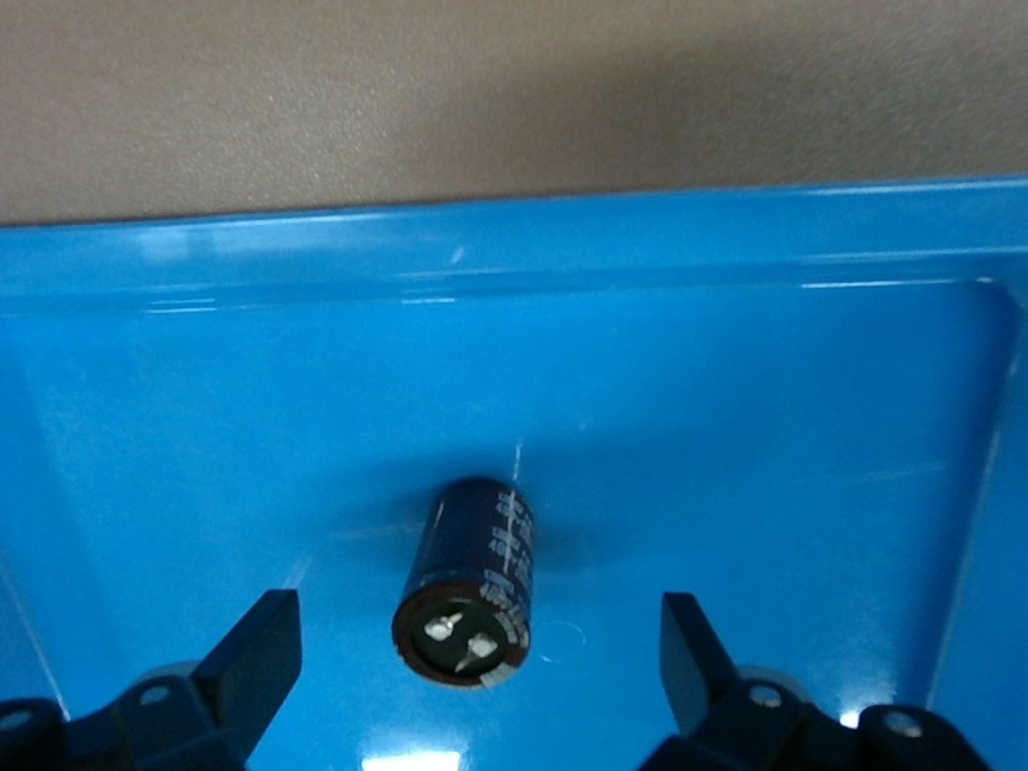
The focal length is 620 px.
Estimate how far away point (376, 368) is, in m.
0.16
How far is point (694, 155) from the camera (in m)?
0.14
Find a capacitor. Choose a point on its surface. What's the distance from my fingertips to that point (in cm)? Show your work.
Where the fingertips would meet: at (479, 627), depth ≈ 16.4 cm
Capacitor: at (469, 583), depth ≈ 12.4 cm
Ahead = object depth - fingertip depth = 12.4 - 16.4 = -4.0 cm
Right of the fingertips ≈ 0.1 cm
Down from the fingertips ≈ -2.4 cm
Distance = sqrt(ahead^2 + right^2 + down^2) = sqrt((-4.0)^2 + 0.1^2 + (-2.4)^2) = 4.7 cm
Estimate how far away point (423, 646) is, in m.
0.13
